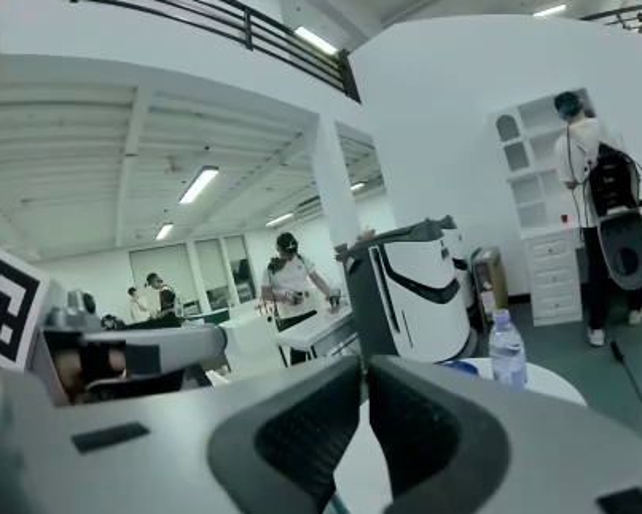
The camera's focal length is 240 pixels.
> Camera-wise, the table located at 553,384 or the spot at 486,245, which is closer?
the table located at 553,384
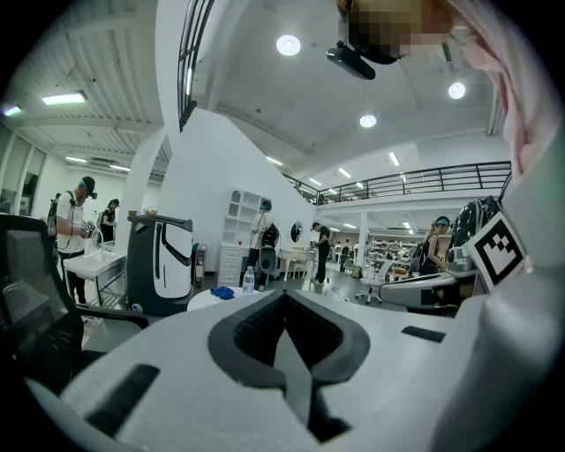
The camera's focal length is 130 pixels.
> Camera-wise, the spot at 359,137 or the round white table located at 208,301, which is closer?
the round white table located at 208,301
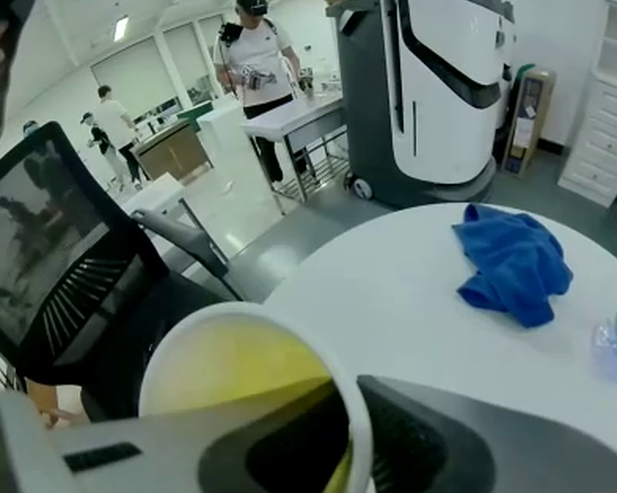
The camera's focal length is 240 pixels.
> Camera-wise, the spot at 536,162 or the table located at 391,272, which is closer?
the table located at 391,272
